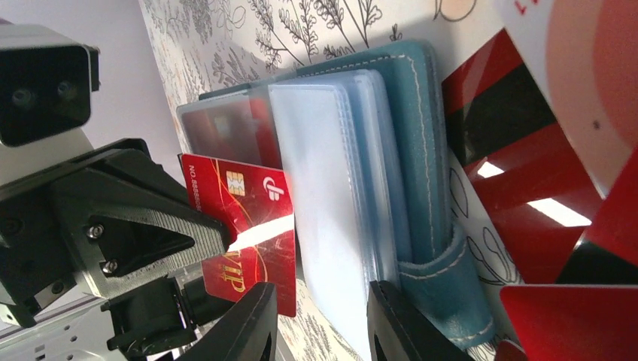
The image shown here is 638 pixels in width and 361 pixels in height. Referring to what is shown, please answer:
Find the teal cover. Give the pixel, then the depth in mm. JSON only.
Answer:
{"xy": [414, 113], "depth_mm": 66}

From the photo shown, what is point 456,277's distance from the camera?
69 millimetres

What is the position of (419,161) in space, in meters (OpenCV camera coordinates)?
(0.021, -0.005, 0.069)

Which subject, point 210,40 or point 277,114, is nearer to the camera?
point 277,114

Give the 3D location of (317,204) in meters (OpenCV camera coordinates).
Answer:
(-0.001, 0.007, 0.103)

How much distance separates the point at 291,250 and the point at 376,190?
2.99 inches

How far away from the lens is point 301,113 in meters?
0.091

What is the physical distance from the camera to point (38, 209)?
0.464ft

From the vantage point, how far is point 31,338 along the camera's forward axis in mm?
339

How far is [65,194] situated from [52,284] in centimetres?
5.1

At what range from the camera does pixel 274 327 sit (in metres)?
0.093

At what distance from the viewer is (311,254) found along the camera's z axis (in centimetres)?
12.2

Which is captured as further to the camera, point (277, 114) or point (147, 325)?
point (147, 325)

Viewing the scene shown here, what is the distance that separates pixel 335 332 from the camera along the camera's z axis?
0.179 meters

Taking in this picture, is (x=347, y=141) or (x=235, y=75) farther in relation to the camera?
(x=235, y=75)

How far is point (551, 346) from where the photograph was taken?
0.060 m

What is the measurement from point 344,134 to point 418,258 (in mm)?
34

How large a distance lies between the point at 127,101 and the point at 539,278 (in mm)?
618

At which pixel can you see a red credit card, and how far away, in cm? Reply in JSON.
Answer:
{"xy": [248, 214], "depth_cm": 14.5}
